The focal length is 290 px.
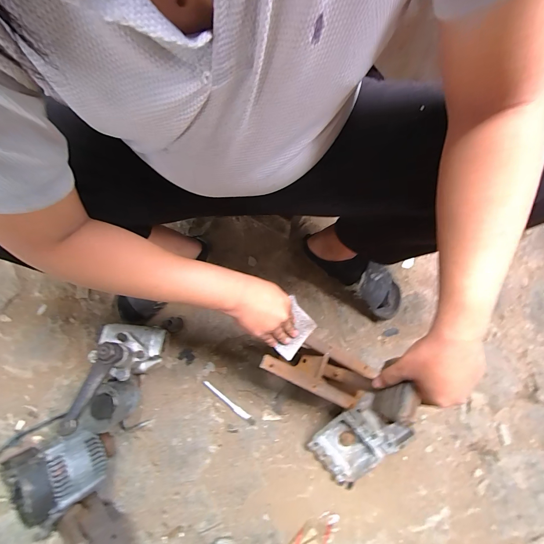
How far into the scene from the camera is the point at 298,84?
0.259 m

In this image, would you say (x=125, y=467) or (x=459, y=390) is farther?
(x=125, y=467)

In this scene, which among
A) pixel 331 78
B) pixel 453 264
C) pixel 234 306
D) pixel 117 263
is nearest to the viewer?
pixel 331 78

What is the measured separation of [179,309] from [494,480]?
84.3 cm

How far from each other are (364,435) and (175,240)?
0.606 metres

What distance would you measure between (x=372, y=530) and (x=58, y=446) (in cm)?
68.0

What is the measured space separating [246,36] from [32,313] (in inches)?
32.74

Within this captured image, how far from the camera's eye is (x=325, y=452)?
655 millimetres

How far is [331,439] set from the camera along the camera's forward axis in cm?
68.0

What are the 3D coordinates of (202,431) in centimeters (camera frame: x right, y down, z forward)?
(-16.2, 37.3, 67.2)

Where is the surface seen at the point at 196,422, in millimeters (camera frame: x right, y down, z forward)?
(-179, 356, 676)

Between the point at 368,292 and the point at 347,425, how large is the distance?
310 millimetres

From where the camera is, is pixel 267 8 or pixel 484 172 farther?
pixel 484 172

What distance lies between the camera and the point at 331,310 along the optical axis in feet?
2.468

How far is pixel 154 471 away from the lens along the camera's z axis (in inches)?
25.67

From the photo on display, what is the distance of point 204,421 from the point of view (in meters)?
0.679

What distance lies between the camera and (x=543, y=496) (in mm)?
636

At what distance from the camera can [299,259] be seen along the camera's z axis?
0.774 m

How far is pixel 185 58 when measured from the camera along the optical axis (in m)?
0.220

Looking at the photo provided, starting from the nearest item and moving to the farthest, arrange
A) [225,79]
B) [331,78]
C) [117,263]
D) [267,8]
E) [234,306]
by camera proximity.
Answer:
[267,8] → [225,79] → [331,78] → [117,263] → [234,306]

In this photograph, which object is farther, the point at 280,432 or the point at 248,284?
the point at 280,432

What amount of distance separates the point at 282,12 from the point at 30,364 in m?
0.885

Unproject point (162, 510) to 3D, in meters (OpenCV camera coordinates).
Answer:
(-0.245, 0.532, 0.640)
